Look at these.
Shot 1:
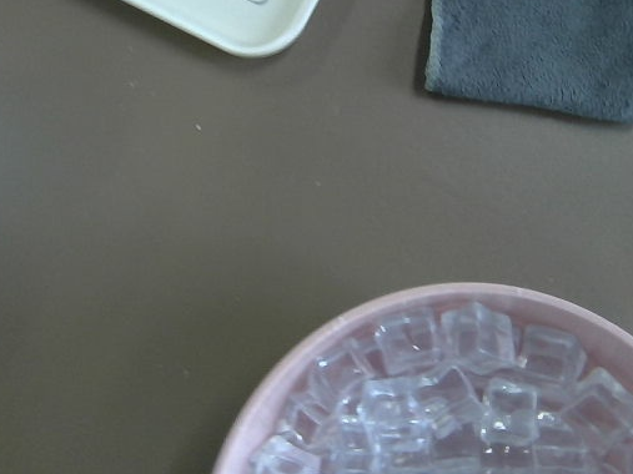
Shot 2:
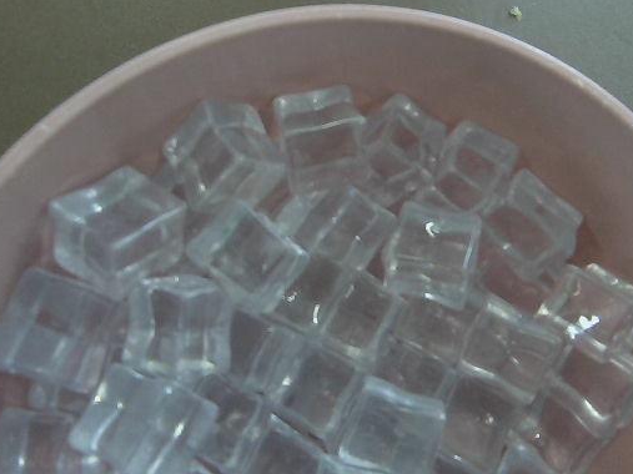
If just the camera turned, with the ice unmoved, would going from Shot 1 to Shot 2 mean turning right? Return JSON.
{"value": "yes"}

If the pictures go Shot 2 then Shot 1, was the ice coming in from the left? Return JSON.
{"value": "yes"}

